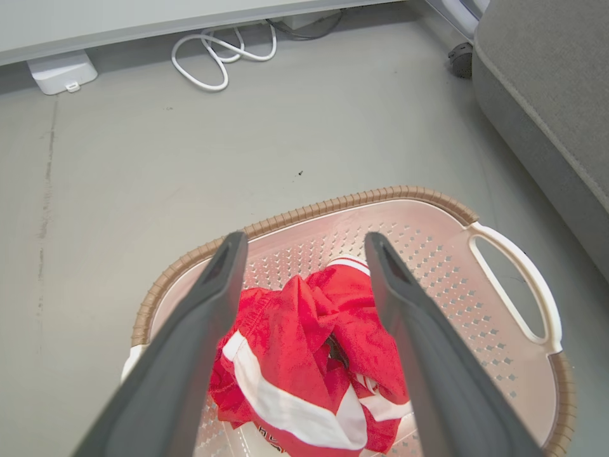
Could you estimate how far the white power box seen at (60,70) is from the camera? 0.492 m
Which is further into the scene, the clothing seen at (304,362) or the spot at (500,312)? the spot at (500,312)
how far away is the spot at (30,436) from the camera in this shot 0.308 m
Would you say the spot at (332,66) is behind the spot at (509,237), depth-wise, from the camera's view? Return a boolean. true
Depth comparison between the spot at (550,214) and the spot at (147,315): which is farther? the spot at (550,214)
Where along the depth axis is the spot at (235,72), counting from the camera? 0.549 m
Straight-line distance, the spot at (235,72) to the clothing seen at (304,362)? 0.518 m
